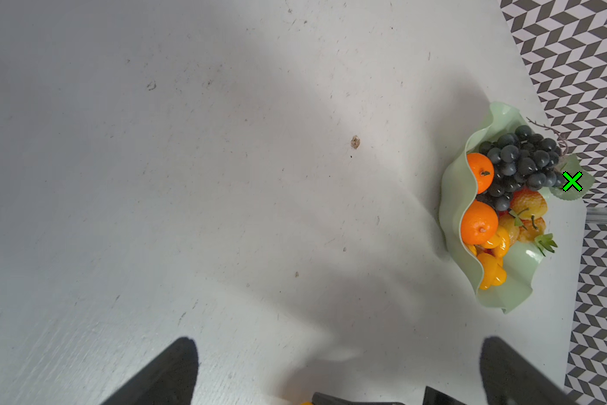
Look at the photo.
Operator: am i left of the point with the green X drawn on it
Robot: Yes.
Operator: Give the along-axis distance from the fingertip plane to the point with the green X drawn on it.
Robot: About 25.5 centimeters.
